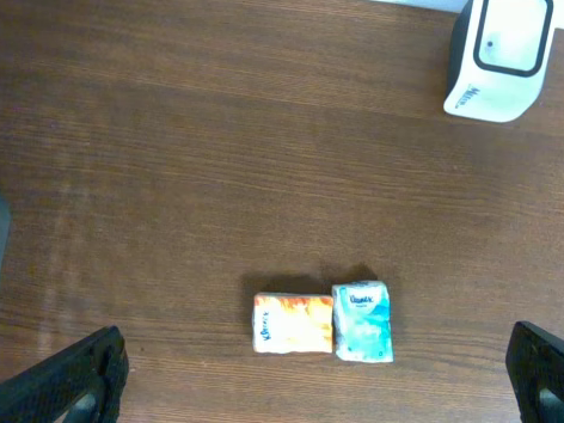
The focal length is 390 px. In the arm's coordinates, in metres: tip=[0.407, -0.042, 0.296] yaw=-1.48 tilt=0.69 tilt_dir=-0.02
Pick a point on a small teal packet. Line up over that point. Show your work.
Small teal packet: at (362, 301)
Spot straight below the gripper: (292, 311)
Offset right in the picture ≈ 0.066 m
Offset up in the picture ≈ 0.009 m
Picture right, in the arm's axes = (cos(yaw), sin(yaw)) = (cos(-1.48), sin(-1.48)) = (0.091, -0.996)
Picture up, in the arm's axes = (-sin(yaw), cos(yaw)) = (0.996, 0.091)
Move = offset right × picture right + offset up × picture up = 0.066 × (0.091, -0.996) + 0.009 × (0.996, 0.091) = (0.015, -0.065) m
Goal = tip + move = (0.407, -0.042) + (0.015, -0.065) = (0.422, -0.107) m
Distance to move = √(0.015² + (-0.065)²) = 0.067 m
Lined up before the move (within 0.02 m)? 0.067 ≥ 0.02, so no
